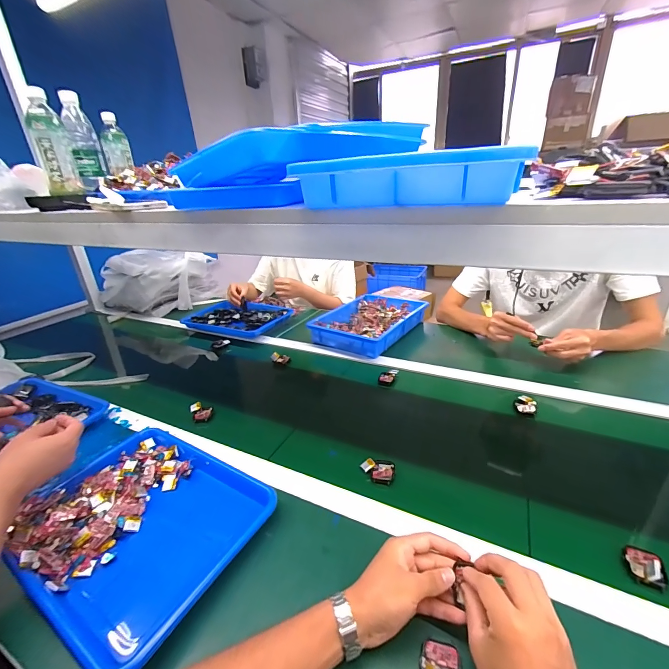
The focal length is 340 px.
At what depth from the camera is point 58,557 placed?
16.72 inches

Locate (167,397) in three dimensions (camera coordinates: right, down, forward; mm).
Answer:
(-629, 237, 1278)

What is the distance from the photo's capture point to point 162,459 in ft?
1.893

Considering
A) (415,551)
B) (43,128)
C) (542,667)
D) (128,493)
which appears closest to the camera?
(542,667)

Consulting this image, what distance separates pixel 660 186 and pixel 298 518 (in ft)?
1.731

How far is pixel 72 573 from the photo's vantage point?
419mm

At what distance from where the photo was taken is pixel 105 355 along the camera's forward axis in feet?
4.562

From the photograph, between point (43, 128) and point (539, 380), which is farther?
point (539, 380)

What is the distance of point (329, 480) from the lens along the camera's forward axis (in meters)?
0.569

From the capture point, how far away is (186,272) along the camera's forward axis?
4.139ft

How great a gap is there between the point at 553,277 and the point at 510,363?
0.905 feet

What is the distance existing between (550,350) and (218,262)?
45.52 inches

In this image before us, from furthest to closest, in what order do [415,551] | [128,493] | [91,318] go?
[91,318]
[128,493]
[415,551]

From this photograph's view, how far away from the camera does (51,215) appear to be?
594 mm

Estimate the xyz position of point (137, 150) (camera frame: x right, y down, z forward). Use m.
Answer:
(-1.031, -0.964, 1.778)

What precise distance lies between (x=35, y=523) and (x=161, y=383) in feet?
2.656

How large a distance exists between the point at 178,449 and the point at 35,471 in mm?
191

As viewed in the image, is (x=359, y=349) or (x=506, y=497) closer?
(x=506, y=497)

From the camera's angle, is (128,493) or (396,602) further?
(128,493)

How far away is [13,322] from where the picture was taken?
5.069 feet

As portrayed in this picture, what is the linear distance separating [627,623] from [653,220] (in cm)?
41.3

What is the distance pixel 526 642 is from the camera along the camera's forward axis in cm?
26.8

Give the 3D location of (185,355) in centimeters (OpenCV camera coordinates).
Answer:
(-60.0, 8.6, 137.4)
